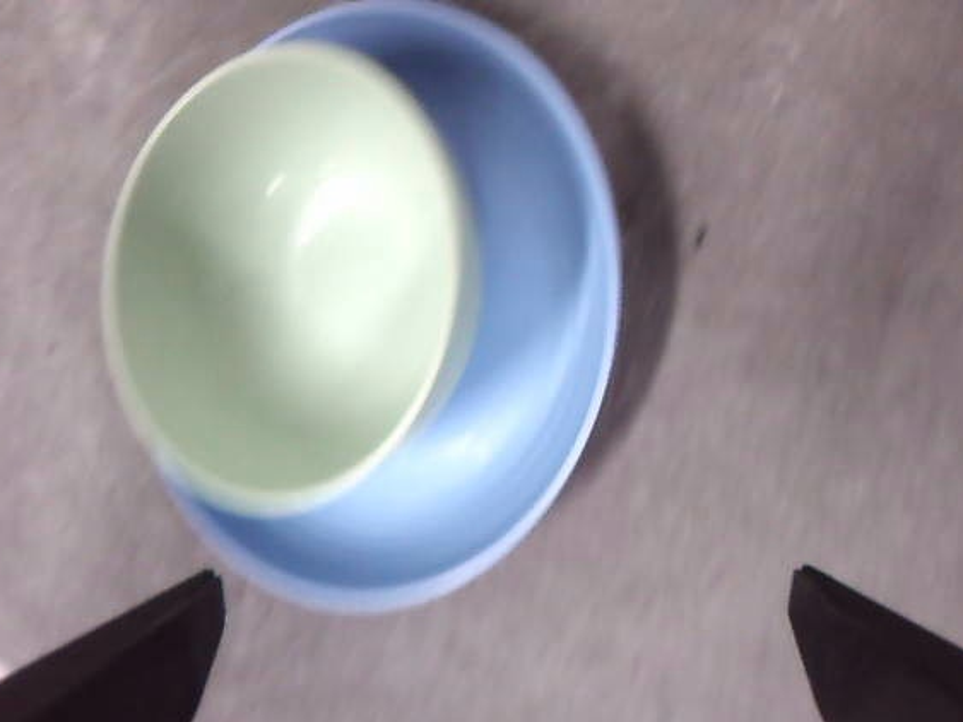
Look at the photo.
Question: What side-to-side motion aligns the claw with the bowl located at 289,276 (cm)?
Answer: It's 8.4cm left.

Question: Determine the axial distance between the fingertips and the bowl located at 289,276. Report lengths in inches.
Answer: Something like 7.6in.

